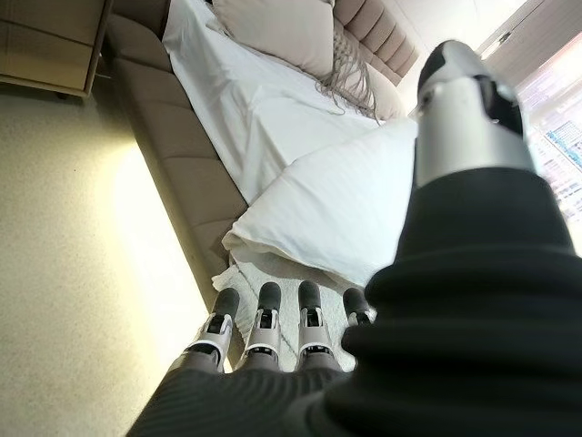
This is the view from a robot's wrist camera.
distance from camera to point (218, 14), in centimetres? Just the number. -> 88.3
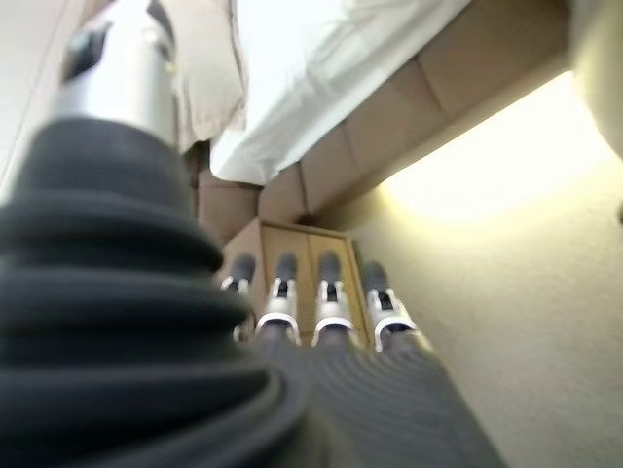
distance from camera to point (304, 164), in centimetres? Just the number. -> 80.9
